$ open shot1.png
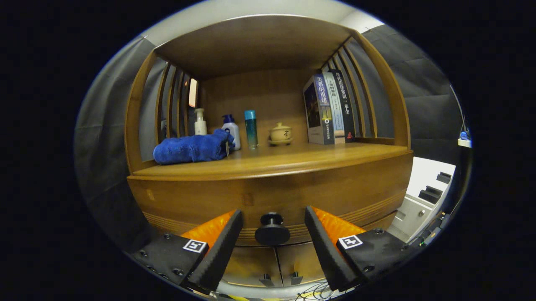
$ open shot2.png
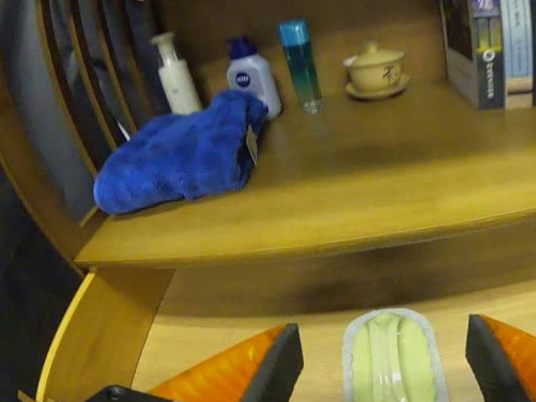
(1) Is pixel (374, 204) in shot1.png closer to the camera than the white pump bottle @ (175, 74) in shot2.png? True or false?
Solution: True.
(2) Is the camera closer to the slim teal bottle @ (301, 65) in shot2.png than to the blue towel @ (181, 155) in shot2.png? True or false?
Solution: False.
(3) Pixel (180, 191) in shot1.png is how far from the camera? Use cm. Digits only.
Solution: 16.5
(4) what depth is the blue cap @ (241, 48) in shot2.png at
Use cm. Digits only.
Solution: 42.7
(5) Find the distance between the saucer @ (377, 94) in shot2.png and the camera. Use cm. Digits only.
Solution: 41.9
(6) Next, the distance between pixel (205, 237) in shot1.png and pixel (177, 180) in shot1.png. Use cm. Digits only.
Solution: 12.4
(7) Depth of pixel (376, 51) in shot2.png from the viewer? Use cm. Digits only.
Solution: 40.1
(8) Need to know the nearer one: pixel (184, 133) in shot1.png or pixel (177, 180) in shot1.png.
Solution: pixel (177, 180) in shot1.png
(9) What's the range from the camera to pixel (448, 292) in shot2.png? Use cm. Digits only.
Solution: 28.1
